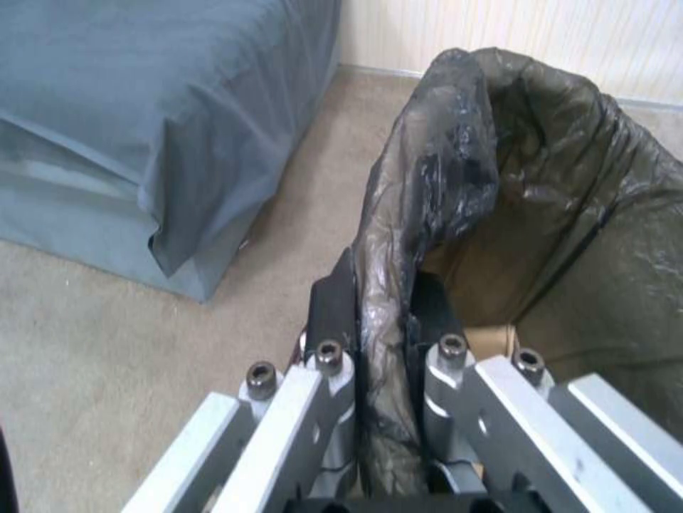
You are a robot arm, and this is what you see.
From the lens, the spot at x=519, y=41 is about 37.4 in away.
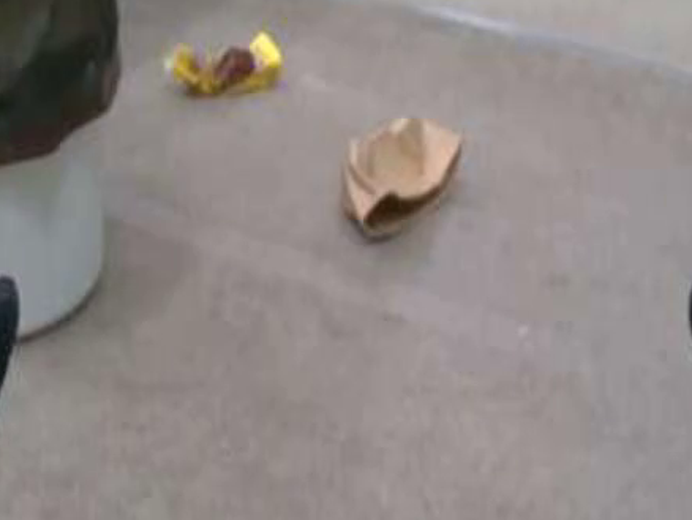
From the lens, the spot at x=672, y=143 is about 46.6 in away.
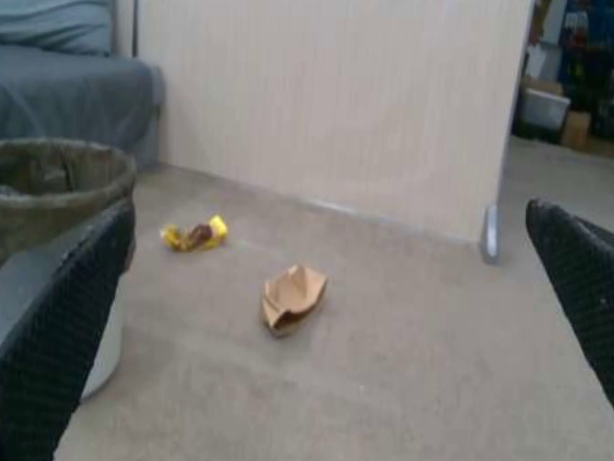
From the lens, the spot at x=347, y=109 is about 60.7 in away.
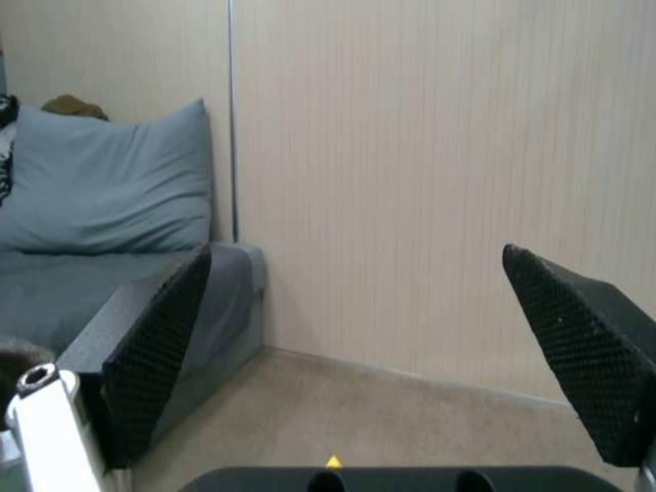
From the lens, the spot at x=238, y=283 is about 39.7 in away.
